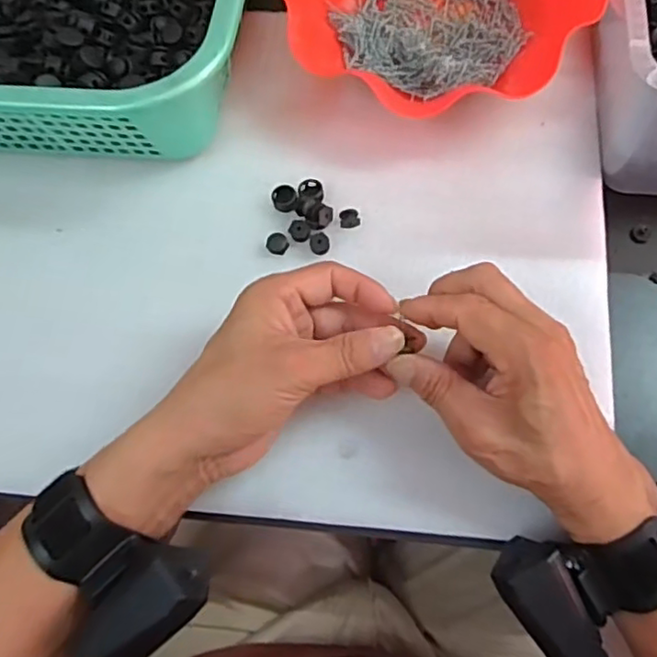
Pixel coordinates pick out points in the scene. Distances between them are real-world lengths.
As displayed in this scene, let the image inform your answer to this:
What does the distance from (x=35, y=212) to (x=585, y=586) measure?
1.354 feet

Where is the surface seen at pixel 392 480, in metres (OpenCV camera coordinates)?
(0.039, 0.086, 0.378)

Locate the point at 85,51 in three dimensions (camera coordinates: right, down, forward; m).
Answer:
(-0.164, -0.191, 0.431)

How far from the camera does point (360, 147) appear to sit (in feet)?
1.484

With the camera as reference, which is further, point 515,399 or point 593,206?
point 593,206

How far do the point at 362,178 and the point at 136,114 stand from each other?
0.501ft

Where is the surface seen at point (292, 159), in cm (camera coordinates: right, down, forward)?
(-2.4, -12.3, 44.8)

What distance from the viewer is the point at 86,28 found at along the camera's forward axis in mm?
438

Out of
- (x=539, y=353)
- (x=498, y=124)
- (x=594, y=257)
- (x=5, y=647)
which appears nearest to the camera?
(x=539, y=353)

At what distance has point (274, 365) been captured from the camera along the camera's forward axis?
12.48 inches

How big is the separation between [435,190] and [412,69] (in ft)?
0.314

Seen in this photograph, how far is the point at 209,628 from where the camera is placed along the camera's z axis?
50.1 cm

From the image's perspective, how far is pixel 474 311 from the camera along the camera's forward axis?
0.313 meters

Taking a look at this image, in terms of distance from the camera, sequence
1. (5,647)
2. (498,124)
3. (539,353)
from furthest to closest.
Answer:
(498,124) → (5,647) → (539,353)

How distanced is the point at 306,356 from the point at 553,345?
0.121m

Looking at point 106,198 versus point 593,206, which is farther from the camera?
point 106,198

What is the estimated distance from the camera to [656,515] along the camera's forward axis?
12.35 inches

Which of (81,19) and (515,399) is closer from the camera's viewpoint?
(515,399)

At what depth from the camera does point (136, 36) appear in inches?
17.54

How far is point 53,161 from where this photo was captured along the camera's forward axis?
17.90 inches

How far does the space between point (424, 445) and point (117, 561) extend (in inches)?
6.73

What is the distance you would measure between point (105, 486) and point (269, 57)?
33.0 centimetres

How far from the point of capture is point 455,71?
422mm
